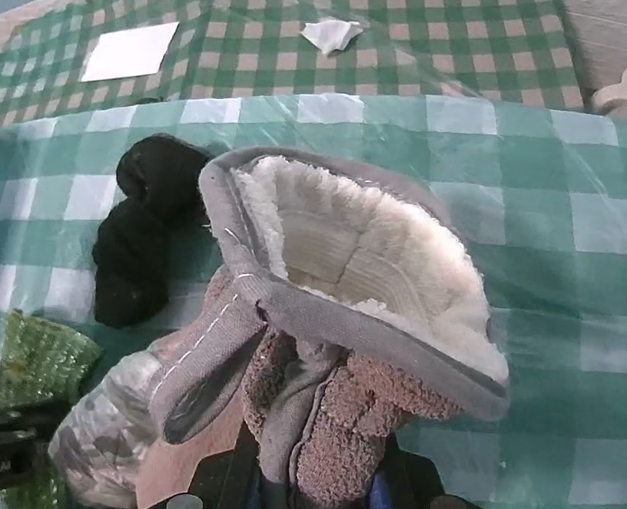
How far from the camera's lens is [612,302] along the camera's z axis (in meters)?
0.186

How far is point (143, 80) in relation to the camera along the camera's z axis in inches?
29.23

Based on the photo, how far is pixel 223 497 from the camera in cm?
7.8

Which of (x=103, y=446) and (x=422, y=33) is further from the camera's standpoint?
(x=422, y=33)

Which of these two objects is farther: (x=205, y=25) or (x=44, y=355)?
(x=205, y=25)

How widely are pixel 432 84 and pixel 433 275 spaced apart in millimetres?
597

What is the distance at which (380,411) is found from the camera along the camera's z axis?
0.091 metres

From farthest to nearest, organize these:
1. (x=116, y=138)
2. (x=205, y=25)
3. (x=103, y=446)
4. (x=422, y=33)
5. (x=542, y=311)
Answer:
(x=205, y=25), (x=422, y=33), (x=116, y=138), (x=542, y=311), (x=103, y=446)

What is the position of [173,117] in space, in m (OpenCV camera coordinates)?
(-0.081, -0.082, 0.262)

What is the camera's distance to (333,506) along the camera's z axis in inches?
3.71

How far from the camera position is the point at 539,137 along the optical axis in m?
0.217

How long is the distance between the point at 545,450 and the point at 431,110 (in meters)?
0.173

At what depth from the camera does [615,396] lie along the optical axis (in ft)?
0.568

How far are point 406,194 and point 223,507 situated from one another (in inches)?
3.00

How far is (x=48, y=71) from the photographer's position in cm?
82.0

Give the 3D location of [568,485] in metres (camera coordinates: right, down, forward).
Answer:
(0.111, 0.097, 0.166)

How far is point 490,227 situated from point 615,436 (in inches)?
4.43

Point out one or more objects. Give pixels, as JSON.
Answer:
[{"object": "fleece-lined grey slipper", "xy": [336, 294]}]
